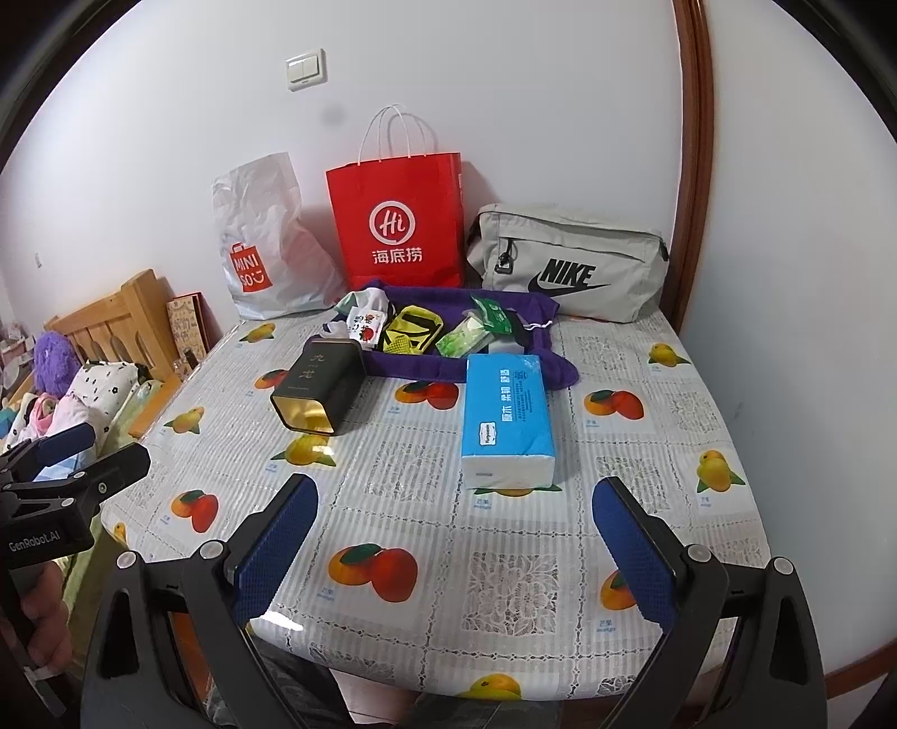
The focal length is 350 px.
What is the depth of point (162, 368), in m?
0.842
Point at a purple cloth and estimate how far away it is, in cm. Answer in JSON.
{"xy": [449, 302], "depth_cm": 61.1}
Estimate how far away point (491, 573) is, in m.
0.267
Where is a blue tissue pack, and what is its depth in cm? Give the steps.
Location: (505, 436)
Opposite edges: (463, 421), (549, 421)
Size in pixels = 549 − 463 = 86 px
Real size ≈ 8.4 cm
Distance from the camera = focal length × real size / size in pixels = 350 × 8.4 / 86 = 34.2 cm
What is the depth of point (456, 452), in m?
0.378
